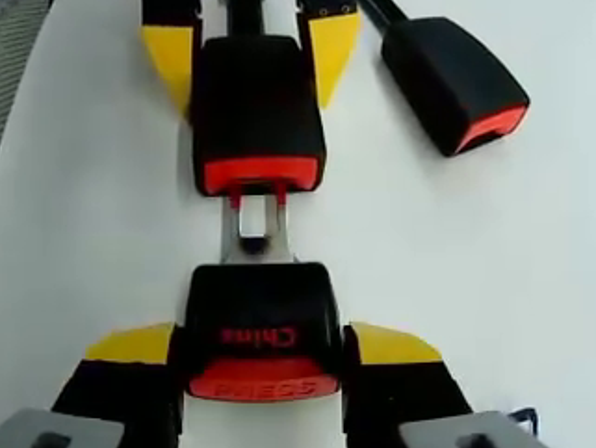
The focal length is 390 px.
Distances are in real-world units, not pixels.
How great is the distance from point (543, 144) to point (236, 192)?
183mm

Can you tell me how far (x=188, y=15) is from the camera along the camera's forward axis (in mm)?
133

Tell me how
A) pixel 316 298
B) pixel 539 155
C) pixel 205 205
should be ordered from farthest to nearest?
1. pixel 539 155
2. pixel 205 205
3. pixel 316 298

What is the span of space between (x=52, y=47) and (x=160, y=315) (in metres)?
0.172

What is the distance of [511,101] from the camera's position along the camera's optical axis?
0.166m

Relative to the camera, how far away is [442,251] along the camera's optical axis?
0.168 meters

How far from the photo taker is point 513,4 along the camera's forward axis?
0.840ft

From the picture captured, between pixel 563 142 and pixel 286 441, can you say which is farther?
pixel 563 142

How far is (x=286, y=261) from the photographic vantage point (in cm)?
14.9

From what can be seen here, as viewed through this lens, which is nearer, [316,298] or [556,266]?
[316,298]

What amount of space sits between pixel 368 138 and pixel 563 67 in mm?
195

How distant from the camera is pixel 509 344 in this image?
6.12 inches

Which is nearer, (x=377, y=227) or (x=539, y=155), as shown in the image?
(x=377, y=227)

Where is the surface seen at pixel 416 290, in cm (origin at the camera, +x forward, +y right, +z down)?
(16.0, 5.0, 2.9)

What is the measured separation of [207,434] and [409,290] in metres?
0.097

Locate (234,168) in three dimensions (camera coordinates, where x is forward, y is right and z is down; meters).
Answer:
(0.144, -0.023, -0.021)

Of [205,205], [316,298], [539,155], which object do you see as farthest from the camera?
[539,155]

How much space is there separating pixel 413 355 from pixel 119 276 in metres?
0.113

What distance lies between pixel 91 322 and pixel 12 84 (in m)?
0.161

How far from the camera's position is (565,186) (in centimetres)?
19.3

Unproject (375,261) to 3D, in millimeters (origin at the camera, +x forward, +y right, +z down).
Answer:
(163, 33, 16)

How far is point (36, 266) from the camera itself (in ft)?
0.461

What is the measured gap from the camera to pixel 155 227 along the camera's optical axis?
0.155 meters
